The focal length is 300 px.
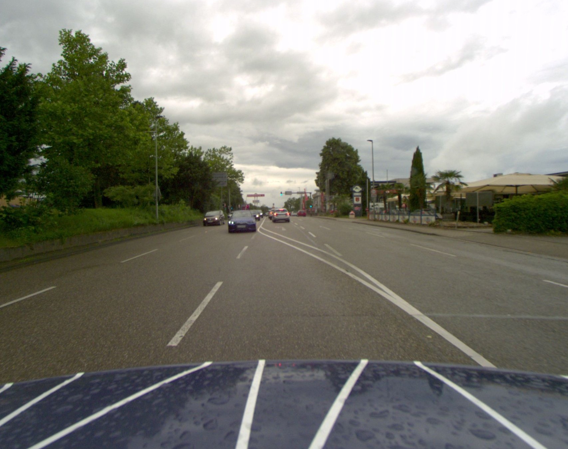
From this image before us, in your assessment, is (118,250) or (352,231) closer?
(118,250)

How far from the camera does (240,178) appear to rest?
178 ft

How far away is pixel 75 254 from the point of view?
12.0 m

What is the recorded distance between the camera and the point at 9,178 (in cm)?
1084

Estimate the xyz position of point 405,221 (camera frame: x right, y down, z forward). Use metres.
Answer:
(9.96, -0.29, 25.92)

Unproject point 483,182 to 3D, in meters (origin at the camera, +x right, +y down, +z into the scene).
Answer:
(15.24, -3.26, 24.38)

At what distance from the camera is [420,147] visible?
90.8ft

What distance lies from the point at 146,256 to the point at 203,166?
28.4m

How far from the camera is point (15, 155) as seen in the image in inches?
399

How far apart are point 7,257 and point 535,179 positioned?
98.8ft

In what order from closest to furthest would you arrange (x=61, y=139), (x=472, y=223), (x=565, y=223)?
1. (x=61, y=139)
2. (x=565, y=223)
3. (x=472, y=223)

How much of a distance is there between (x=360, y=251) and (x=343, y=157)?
61.0 m

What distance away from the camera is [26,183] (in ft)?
43.2

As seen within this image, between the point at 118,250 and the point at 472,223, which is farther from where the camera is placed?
the point at 472,223

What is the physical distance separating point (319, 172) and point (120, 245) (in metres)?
64.8

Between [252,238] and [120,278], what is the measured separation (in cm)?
905

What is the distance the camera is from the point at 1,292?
660 cm

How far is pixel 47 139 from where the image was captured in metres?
12.8

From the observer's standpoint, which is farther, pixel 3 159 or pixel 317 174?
pixel 317 174

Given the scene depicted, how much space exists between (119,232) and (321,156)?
62.0 meters

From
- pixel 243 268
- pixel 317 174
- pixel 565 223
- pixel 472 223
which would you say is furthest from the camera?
pixel 317 174

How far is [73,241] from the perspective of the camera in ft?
41.3

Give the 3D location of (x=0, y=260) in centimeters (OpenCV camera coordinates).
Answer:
(-902, 115, 907)
